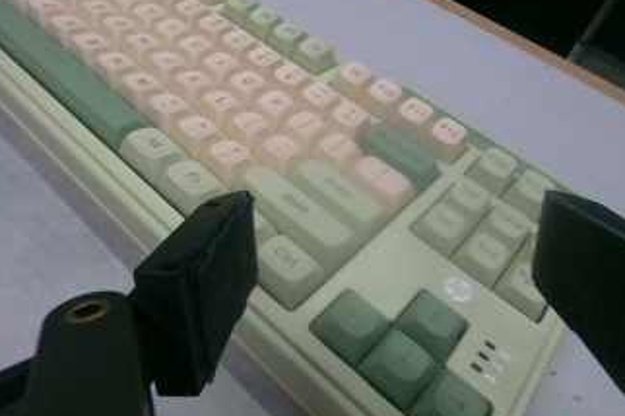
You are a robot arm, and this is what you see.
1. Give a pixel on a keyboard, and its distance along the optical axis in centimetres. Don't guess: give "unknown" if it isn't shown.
[340, 214], 15.8 cm
